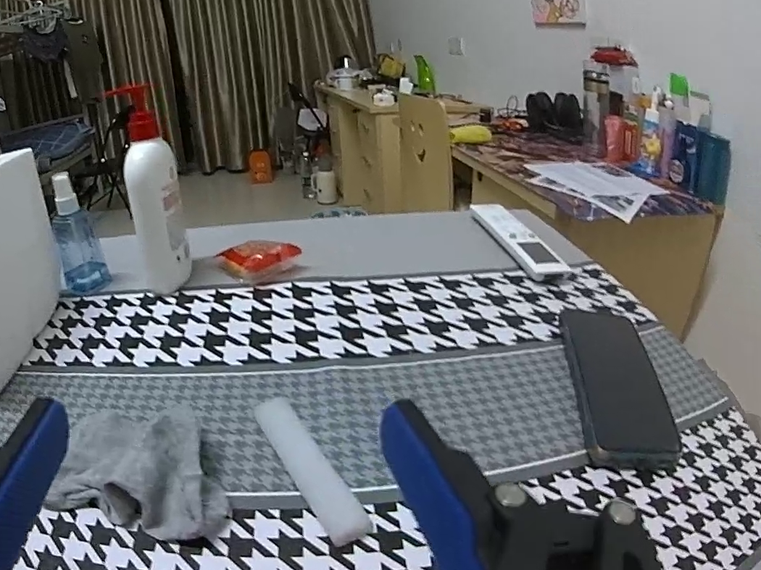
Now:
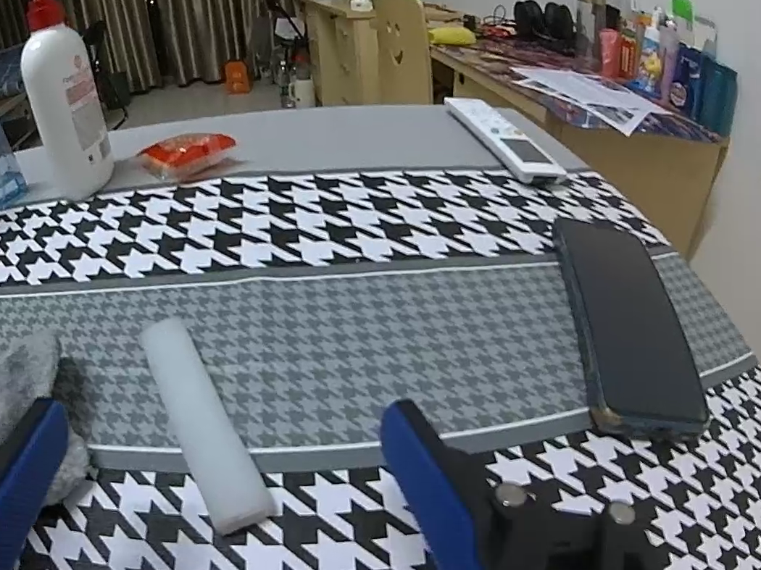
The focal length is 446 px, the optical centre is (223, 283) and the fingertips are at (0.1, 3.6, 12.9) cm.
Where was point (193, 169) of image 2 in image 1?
[268, 273]
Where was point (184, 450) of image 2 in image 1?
[302, 492]
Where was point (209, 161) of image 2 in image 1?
[281, 267]
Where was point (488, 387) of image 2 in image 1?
[511, 439]
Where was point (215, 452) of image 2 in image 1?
[326, 492]
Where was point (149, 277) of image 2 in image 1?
[246, 364]
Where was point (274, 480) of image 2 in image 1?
[368, 509]
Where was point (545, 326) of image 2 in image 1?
[552, 394]
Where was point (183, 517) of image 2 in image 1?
[305, 538]
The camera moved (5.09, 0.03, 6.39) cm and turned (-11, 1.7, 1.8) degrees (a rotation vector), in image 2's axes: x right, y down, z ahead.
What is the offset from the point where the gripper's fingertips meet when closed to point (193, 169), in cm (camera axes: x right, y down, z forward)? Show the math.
In image 1: (268, 273)
Lens distortion: small
Corrected for the turn = (268, 273) rotated by (11, -1.7, -1.8) degrees = (254, 185)
Shift in x = 254 - 193 = 61 px
Pixels from centre = 254 - 223 = 31 px
Depth = (focal length * move right - pixels from centre * move ahead) / shift = (446 * 5.09 - 31 * 6.39) / 61 = (2270.14 - 198.09) / 61 = 2072.05 / 61 = 34.0 cm
Right of the camera ~ -2.4 cm
Down from the camera ~ -9.0 cm
Offset = (right, down, depth) - fingertips = (-2.4, -9.0, 34.0) - (0.1, 3.6, 12.9) = (-2.5, -12.6, 21.1) cm
Would the fingertips close on that exact spot? no
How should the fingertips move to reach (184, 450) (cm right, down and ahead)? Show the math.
In image 1: (302, 492)
Lens distortion: too large to triangulate
Depth ~ 15.9 cm
Right of the camera ~ -1.5 cm
Down from the camera ~ 6.3 cm
Offset = (right, down, depth) - fingertips = (-1.5, 6.3, 15.9) - (0.1, 3.6, 12.9) = (-1.6, 2.7, 3.0) cm
Would the fingertips close on that exact spot? no
